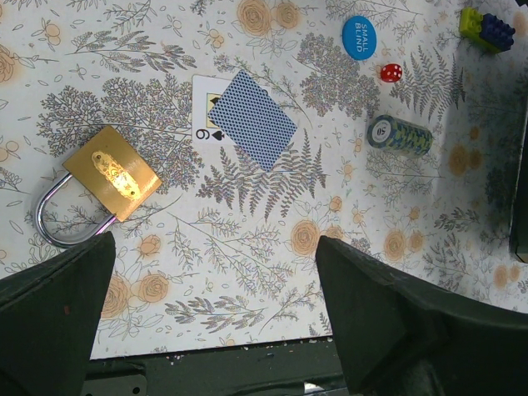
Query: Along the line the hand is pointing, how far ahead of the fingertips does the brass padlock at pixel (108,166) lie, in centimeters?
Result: Roughly 12.3 cm.
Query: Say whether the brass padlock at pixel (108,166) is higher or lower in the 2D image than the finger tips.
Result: The brass padlock at pixel (108,166) is higher in the 2D image.
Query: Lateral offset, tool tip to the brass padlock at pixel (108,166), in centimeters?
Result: My estimate is 8.9 cm left.
